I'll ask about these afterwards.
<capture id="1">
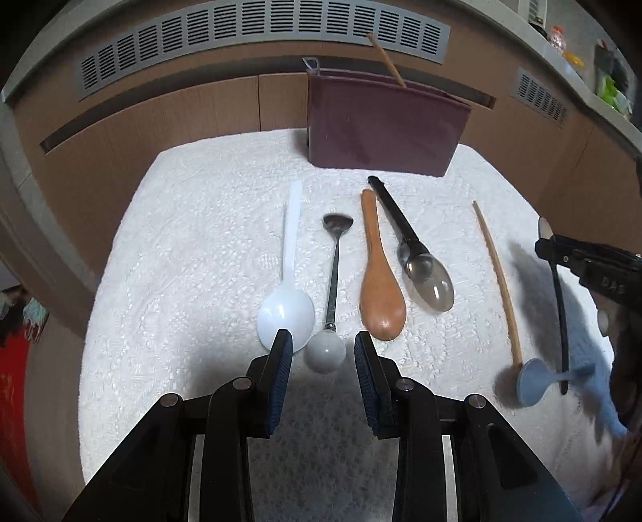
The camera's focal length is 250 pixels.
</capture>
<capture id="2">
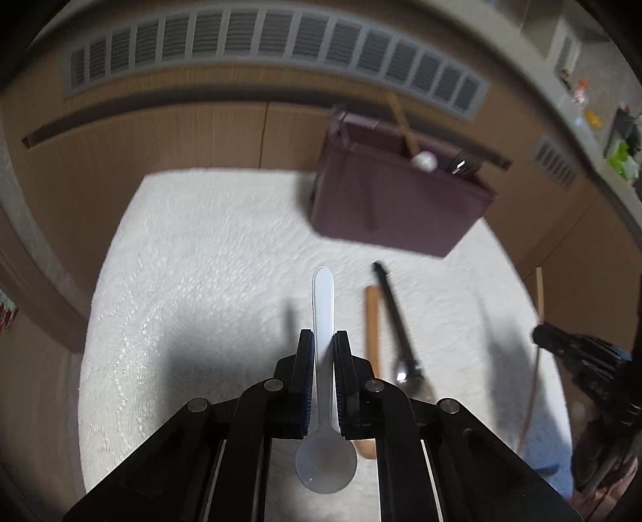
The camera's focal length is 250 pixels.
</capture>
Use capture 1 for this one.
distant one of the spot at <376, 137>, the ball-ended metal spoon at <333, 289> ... the spot at <376, 137>
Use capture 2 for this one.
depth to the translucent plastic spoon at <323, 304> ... 11.3 centimeters
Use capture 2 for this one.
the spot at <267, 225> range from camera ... 24.3 centimeters
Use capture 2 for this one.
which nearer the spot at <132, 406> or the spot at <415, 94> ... the spot at <132, 406>
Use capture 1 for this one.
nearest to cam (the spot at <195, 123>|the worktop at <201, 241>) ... the worktop at <201, 241>
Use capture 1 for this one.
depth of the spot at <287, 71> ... 26.4 centimeters
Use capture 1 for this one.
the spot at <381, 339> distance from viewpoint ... 14.1 centimeters
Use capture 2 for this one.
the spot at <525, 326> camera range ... 24.9 centimeters
